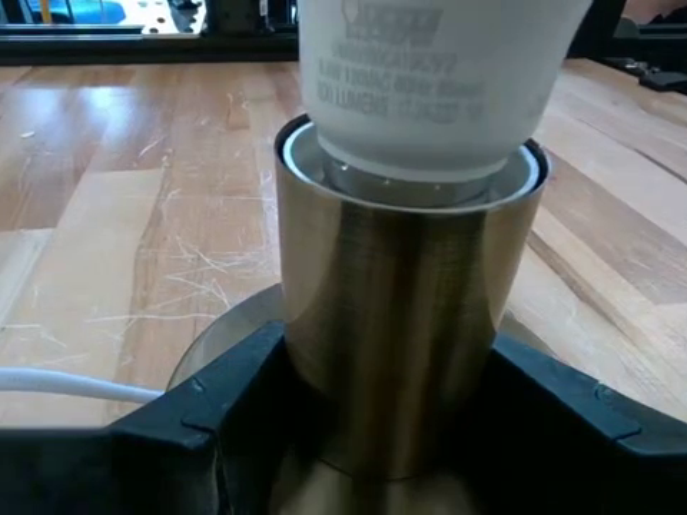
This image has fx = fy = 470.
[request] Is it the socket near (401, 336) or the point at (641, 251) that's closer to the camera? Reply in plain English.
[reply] That's the socket near (401, 336).
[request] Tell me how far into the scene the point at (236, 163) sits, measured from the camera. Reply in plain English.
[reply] I'd estimate 26.1 centimeters.
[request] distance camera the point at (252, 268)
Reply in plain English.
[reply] The camera is 18.1 centimeters from the point at (252, 268).
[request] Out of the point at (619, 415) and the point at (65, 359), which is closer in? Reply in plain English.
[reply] Should be the point at (619, 415).
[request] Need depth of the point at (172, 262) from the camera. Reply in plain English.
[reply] That's 18.0 centimeters.
